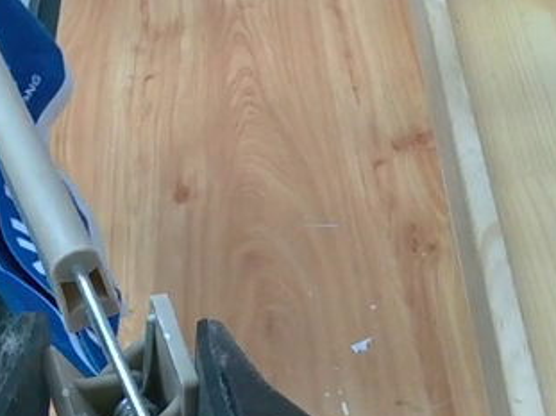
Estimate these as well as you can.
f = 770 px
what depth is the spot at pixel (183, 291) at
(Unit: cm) 50.9
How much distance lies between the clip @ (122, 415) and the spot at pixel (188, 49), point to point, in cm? 54.8
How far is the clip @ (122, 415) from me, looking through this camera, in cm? 13.4
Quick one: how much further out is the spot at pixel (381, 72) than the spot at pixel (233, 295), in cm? 10.9
